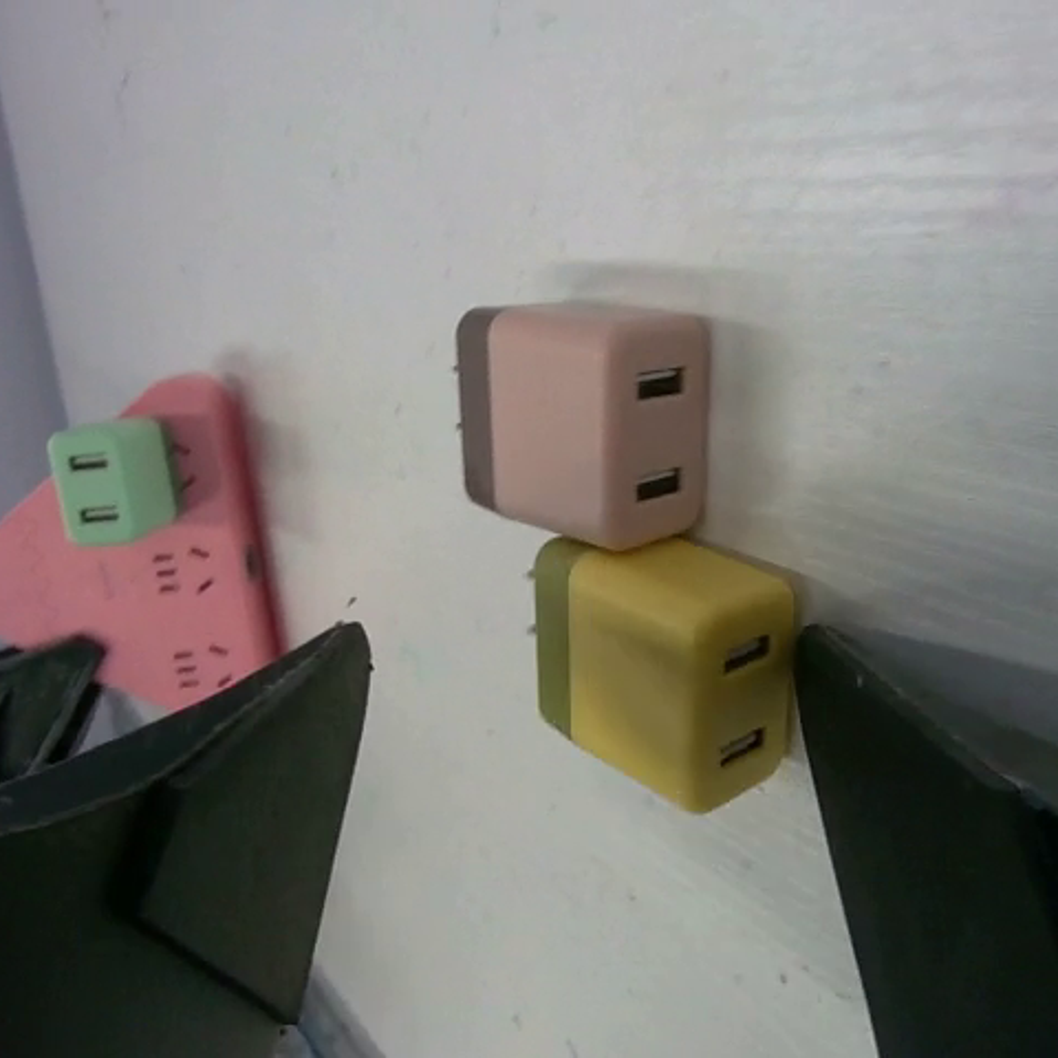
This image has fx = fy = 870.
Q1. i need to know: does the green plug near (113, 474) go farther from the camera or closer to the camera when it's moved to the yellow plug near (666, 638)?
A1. closer

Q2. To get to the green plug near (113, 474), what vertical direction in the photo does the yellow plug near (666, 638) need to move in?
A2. up

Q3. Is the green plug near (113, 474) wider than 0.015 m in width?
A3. Yes

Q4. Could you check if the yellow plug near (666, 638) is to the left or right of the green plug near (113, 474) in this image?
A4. right

